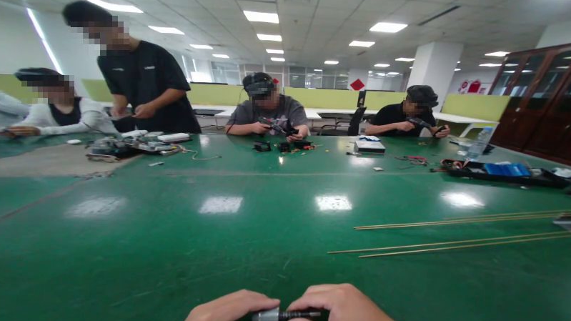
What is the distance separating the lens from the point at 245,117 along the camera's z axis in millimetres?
1681

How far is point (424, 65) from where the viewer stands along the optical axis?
5367 millimetres

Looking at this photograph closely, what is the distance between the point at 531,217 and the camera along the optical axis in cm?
51.3

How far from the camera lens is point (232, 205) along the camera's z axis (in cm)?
65.1

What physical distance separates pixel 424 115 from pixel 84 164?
6.107 feet

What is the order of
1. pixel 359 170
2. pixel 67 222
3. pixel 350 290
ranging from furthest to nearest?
pixel 359 170
pixel 67 222
pixel 350 290

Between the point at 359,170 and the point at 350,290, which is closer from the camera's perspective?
the point at 350,290

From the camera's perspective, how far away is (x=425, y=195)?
65.9cm

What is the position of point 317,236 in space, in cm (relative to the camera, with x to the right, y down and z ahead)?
(7.4, 23.4, 48.8)

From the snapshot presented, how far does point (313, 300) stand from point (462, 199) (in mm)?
660

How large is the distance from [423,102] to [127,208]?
169.2cm

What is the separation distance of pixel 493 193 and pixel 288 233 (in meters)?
0.733

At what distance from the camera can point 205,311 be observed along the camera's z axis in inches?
9.38

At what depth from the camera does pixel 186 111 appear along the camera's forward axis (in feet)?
5.572

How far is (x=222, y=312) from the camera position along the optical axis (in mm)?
234

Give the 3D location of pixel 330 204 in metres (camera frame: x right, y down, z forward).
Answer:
(0.135, 0.171, 0.628)

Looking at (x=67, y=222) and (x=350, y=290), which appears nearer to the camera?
(x=350, y=290)

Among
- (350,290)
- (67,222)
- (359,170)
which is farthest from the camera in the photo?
(359,170)

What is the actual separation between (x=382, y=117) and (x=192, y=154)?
1354 mm

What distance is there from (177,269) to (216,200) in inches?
11.04

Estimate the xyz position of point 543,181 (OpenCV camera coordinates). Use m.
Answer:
(1.016, 0.106, 0.721)

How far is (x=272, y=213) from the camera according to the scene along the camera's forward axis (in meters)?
0.595
